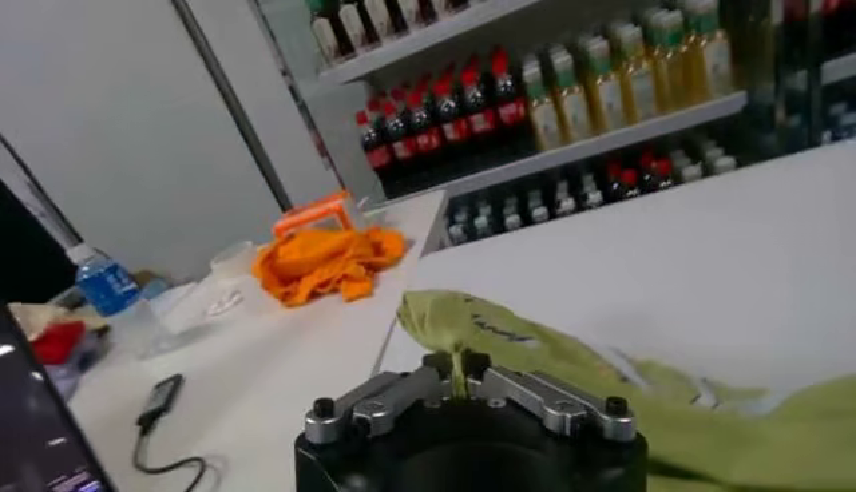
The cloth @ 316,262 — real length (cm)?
Approx. 23.6 centimeters.
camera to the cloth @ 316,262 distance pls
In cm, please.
Approx. 71.2 centimeters.
